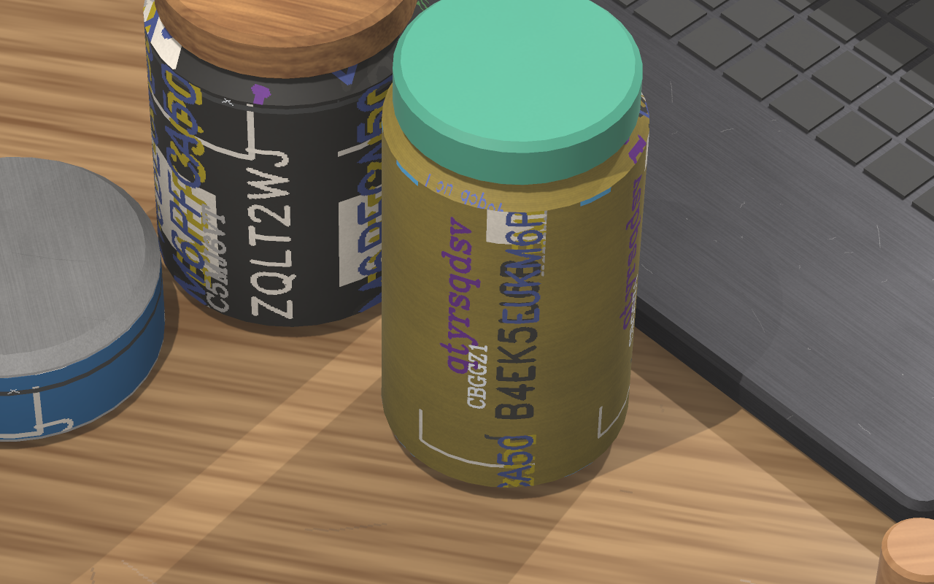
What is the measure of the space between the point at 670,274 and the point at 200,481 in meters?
0.15

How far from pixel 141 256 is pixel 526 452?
0.12m

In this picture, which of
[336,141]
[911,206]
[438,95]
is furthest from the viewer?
[911,206]

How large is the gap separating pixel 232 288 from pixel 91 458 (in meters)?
0.06

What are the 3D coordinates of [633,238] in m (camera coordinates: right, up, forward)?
(0.044, 0.014, 0.914)

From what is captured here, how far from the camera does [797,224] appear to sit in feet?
3.34

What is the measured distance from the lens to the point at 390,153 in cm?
89.3

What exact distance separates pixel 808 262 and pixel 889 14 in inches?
4.43

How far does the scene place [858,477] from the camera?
95.6 centimetres

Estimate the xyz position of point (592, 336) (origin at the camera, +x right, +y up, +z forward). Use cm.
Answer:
(3.3, -1.2, 92.2)

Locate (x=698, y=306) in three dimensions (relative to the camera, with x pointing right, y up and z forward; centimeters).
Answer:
(6.6, -0.4, 99.5)

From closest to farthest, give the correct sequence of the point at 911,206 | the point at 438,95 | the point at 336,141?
the point at 438,95 → the point at 336,141 → the point at 911,206

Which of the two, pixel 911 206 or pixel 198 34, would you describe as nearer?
pixel 198 34

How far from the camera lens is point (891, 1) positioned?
3.562 feet

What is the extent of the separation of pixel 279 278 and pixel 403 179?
0.328ft

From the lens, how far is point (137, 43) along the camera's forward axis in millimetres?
1085

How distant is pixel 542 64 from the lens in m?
0.89

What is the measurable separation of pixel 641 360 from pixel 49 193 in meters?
0.17

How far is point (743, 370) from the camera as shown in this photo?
978mm

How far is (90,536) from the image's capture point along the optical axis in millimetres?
948

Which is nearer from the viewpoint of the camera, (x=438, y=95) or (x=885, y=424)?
(x=438, y=95)

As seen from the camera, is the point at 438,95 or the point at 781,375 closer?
the point at 438,95

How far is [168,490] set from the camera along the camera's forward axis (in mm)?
960
